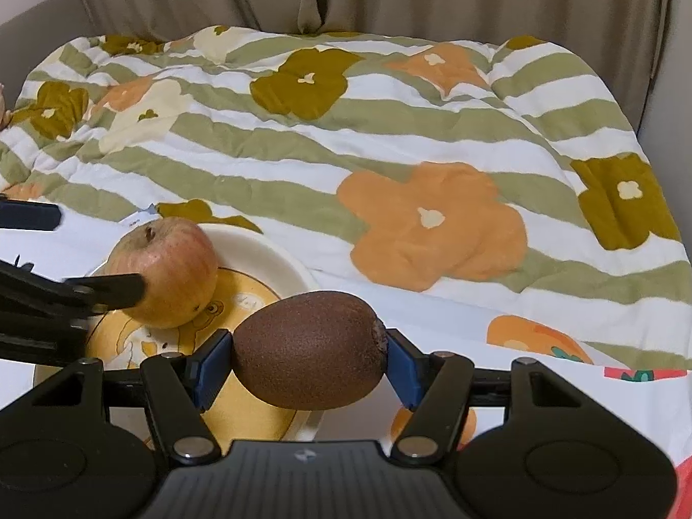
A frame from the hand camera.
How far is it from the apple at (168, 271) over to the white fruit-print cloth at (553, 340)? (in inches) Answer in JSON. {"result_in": 10.2}
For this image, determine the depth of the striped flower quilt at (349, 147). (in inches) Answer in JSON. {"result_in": 25.4}
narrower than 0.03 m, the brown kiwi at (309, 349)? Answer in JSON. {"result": false}
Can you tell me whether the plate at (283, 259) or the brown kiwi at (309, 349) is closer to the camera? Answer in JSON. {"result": "brown kiwi"}
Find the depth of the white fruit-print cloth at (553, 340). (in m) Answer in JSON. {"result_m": 0.220}
